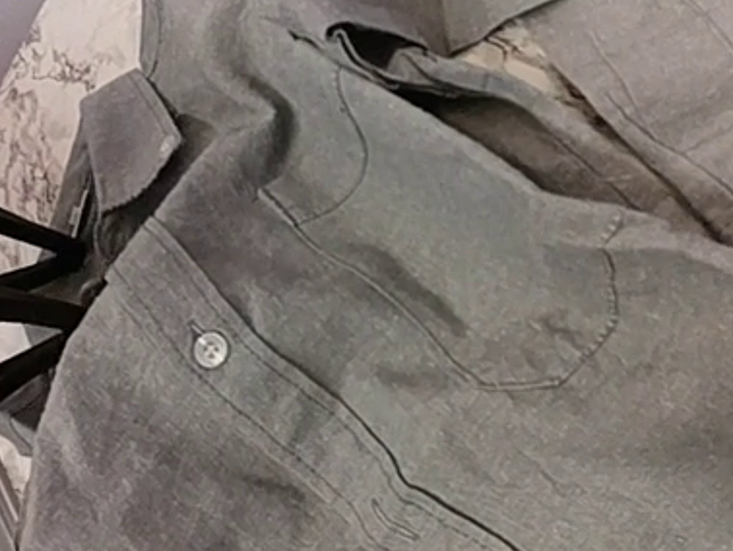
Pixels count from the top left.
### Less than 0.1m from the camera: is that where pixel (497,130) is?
no

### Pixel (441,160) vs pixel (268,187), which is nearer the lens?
pixel (441,160)

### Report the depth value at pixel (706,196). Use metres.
0.165

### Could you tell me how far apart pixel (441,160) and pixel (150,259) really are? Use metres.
0.108

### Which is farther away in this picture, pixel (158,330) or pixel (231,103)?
pixel (231,103)

